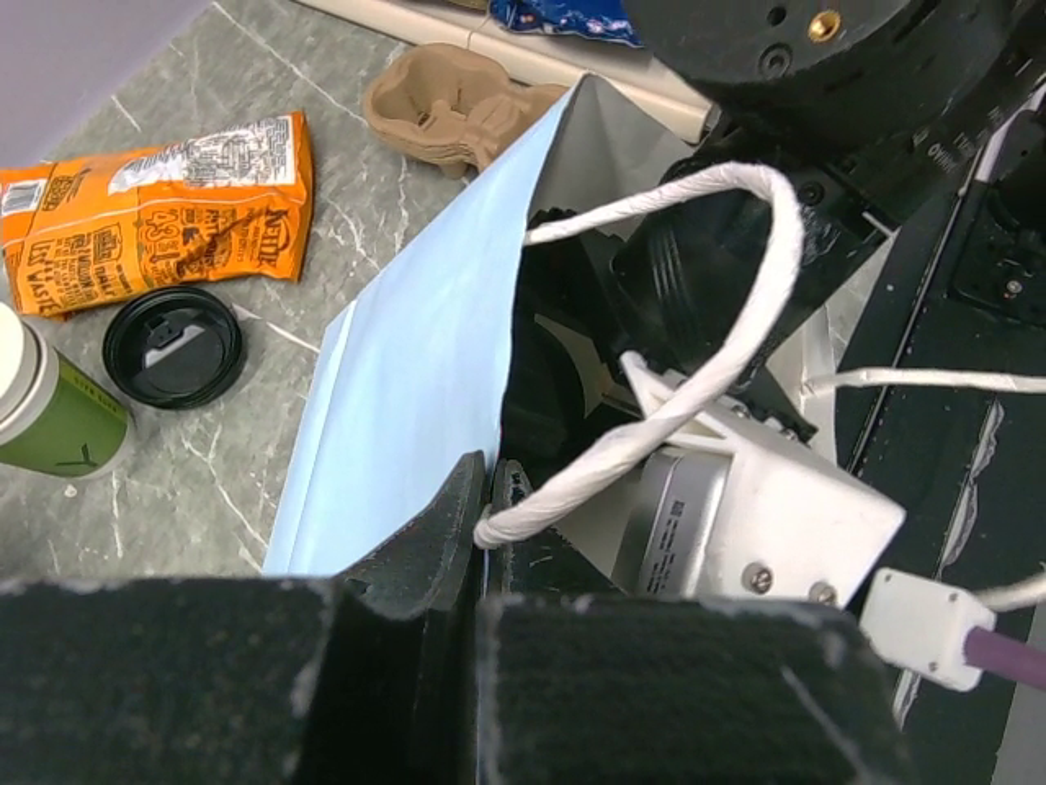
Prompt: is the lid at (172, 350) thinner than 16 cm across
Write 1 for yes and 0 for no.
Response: 1

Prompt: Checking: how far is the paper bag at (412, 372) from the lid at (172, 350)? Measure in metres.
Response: About 0.360 m.

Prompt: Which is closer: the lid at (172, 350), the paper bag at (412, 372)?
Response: The paper bag.

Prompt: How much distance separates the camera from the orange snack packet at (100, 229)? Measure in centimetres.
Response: About 49.6 cm.

